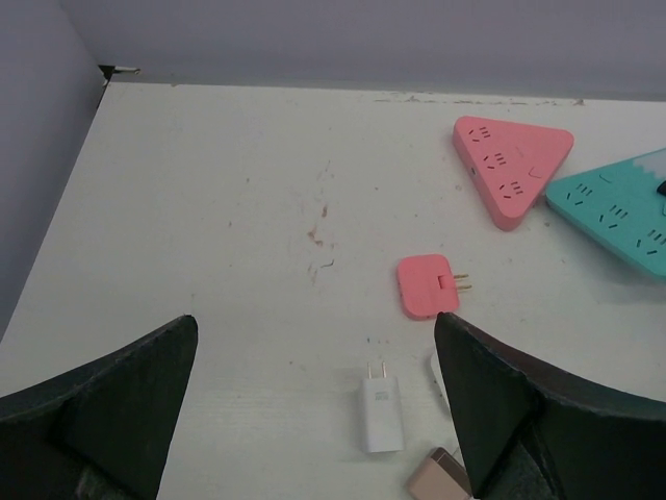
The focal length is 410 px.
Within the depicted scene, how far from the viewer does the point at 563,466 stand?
0.067 metres

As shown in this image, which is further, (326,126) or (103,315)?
(326,126)

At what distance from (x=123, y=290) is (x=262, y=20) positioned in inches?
14.53

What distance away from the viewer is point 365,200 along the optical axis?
18.54 inches

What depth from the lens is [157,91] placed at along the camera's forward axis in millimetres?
550

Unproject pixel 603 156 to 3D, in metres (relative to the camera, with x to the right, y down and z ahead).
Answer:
(0.333, -0.122, 0.507)

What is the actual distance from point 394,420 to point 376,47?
1.518ft

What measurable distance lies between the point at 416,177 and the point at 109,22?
0.447 meters

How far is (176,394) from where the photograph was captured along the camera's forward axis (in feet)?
0.414

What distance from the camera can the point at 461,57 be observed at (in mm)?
546

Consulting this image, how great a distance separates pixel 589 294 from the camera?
0.422 m

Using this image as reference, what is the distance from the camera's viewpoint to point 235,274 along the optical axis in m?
0.426

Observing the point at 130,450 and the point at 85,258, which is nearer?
the point at 130,450

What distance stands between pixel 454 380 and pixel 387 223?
0.340m

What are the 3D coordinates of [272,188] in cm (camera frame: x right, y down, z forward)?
(-7.9, -7.7, 47.8)

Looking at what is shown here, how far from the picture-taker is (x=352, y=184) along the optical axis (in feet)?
1.578

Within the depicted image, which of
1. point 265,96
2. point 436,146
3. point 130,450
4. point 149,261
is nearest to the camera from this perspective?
point 130,450
